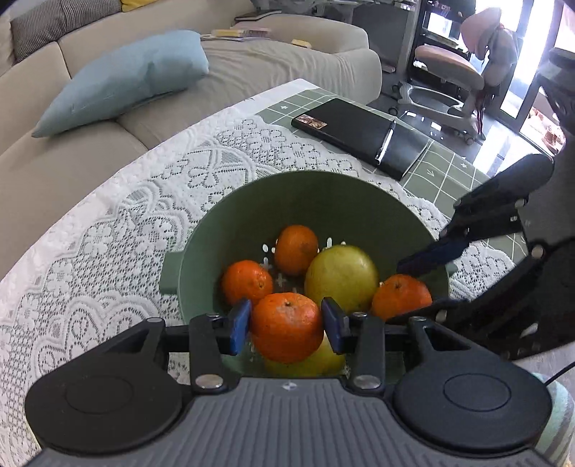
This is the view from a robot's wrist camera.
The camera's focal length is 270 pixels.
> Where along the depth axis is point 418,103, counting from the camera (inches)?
49.9 in
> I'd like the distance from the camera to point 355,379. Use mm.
62 mm
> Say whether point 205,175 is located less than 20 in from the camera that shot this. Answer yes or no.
yes
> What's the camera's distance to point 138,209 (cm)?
30.8 cm
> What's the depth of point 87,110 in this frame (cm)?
40.6 cm
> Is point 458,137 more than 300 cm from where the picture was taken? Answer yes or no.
no
